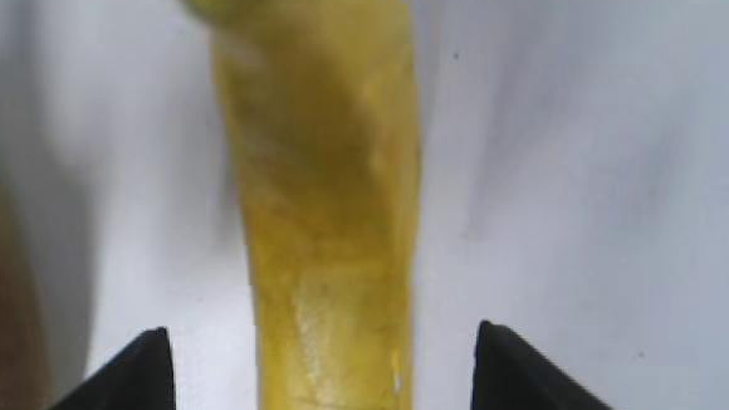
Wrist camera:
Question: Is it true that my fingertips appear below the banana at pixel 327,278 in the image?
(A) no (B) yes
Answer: B

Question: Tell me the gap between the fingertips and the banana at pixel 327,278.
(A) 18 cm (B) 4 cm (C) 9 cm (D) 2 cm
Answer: D

